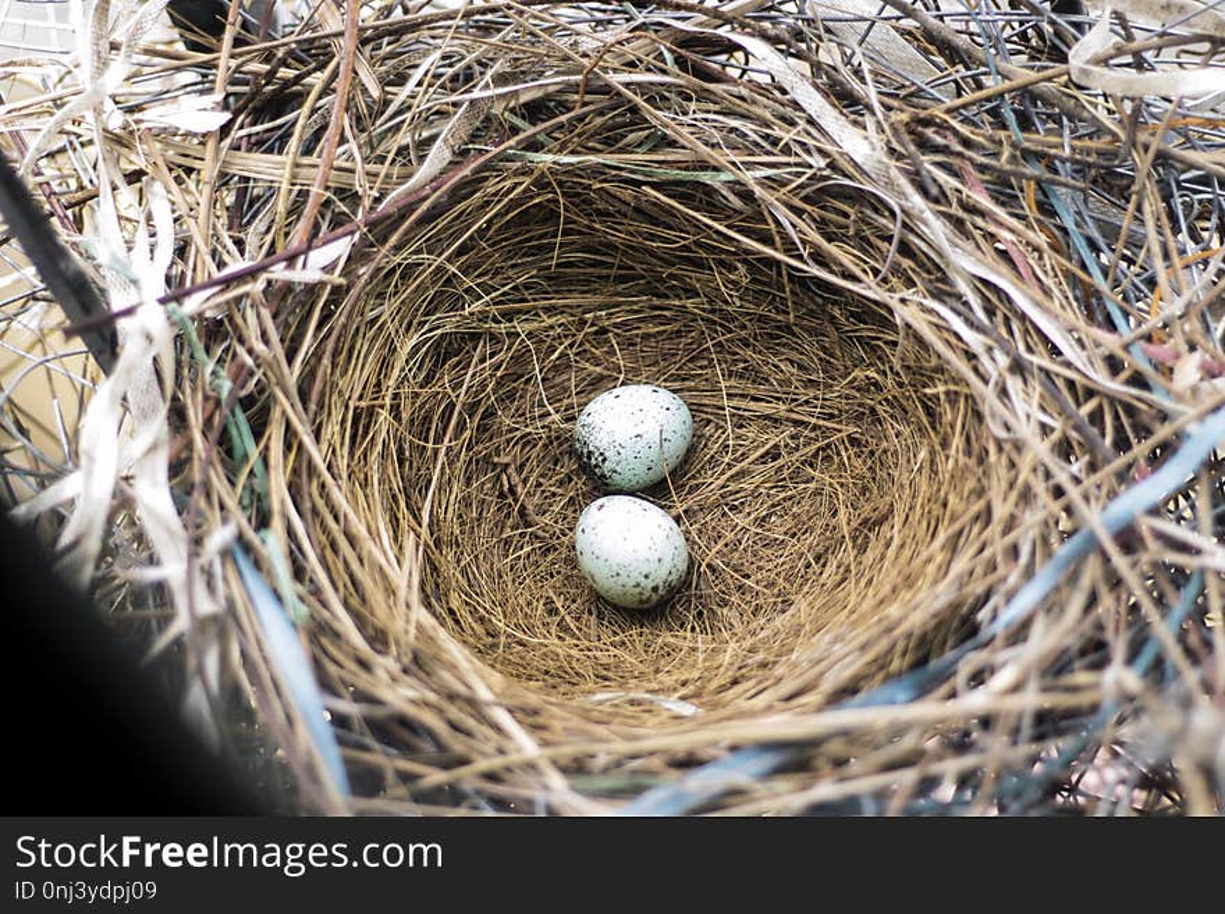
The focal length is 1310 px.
Where along the depth axis is the spot at pixel 866,406, counting from the camera in mm? Use a full sentence.
The camera sees the spot at pixel 866,406 at a depth of 225 mm.
Quick one: depth of the speckled egg located at 632,436 in mm? Use a full sentence.
Relative to the camera, the speckled egg located at 632,436 sits at a depth of 228 mm.
how far away is the speckled egg located at 632,436 from the spot at pixel 792,358
Use mm. Use a full sentence.
The Euclidean distance from the spot at pixel 792,358 to the speckled egg located at 632,436 measures 33 mm.
How far is the nest cup located at 749,497 located from the spot at pixel 628,441 in mm? Use a full sentence.
Between the nest cup located at 749,497 and the spot at pixel 628,441, the distance is 26 mm.
Next, the distance between the spot at pixel 771,422 and the spot at pixel 866,406. Use mm. Use a full sentence.
A string stretched from the spot at pixel 771,422 to the spot at pixel 866,406 would measure 20 mm.
How far is the nest cup located at 749,497 from where the picture was taken in mm? Use a full sentence.
The depth of the nest cup located at 749,497 is 237 mm.
